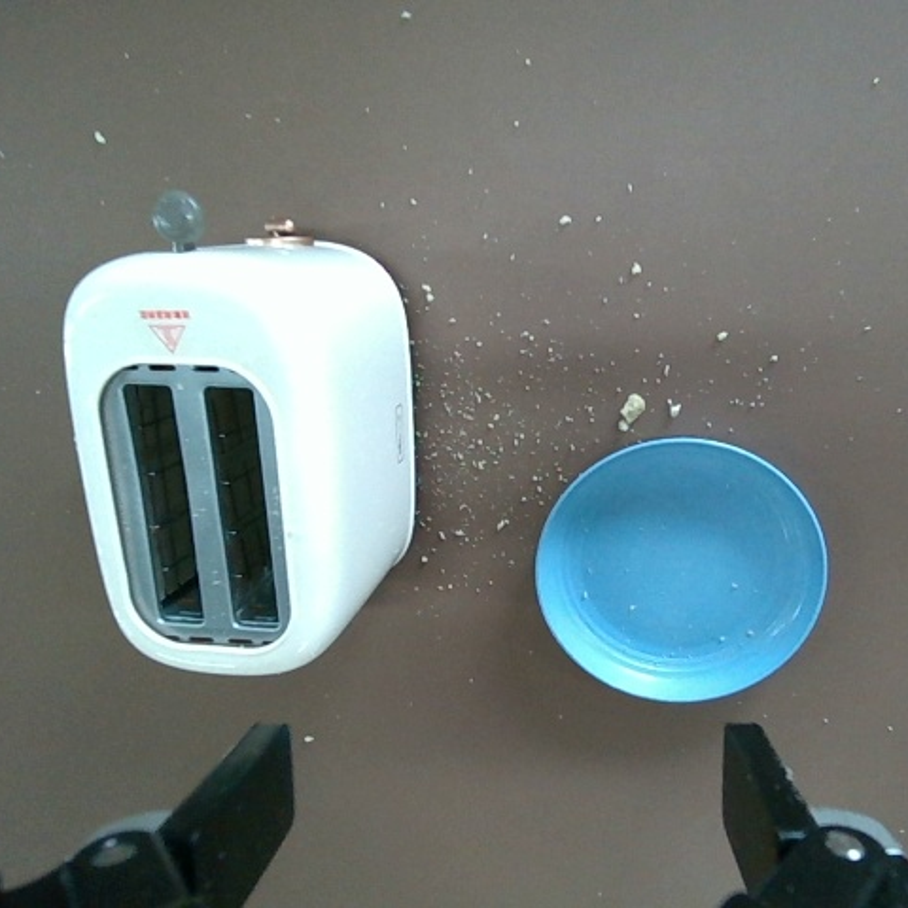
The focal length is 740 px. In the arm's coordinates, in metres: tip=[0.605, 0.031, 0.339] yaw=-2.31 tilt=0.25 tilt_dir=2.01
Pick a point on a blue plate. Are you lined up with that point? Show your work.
Blue plate: at (683, 557)
Spot straight below the gripper: (591, 390)
Gap right in the picture ≈ 0.065 m
Gap up in the picture ≈ -0.117 m
Picture right, in the arm's axes = (cos(yaw), sin(yaw)) = (cos(-2.31), sin(-2.31)) = (-0.674, -0.739)
Picture up, in the arm's axes = (-sin(yaw), cos(yaw)) = (0.739, -0.674)
Move = gap right · picture right + gap up · picture up = 0.065 · (-0.674, -0.739) + (-0.117) · (0.739, -0.674) = (-0.130, 0.031) m
Goal = tip + move = (0.605, 0.031) + (-0.130, 0.031) = (0.475, 0.062) m
Distance to move = √((-0.130)² + 0.031²) = 0.134 m
Lined up (within 0.02 m)? 0.134 ≥ 0.02, so no
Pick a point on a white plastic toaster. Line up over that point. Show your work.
White plastic toaster: at (241, 373)
Spot straight below the gripper: (591, 390)
Gap right in the picture ≈ -0.154 m
Gap up in the picture ≈ 0.045 m
Picture right, in the arm's axes = (cos(yaw), sin(yaw)) = (cos(-2.31), sin(-2.31)) = (-0.674, -0.739)
Picture up, in the arm's axes = (-sin(yaw), cos(yaw)) = (0.739, -0.674)
Move = gap right · picture right + gap up · picture up = -0.154 · (-0.674, -0.739) + 0.045 · (0.739, -0.674) = (0.137, 0.083) m
Goal = tip + move = (0.605, 0.031) + (0.137, 0.083) = (0.742, 0.114) m
Distance to move = √(0.137² + 0.083²) = 0.160 m
Lined up before the move (within 0.02 m)? 0.160 ≥ 0.02, so no
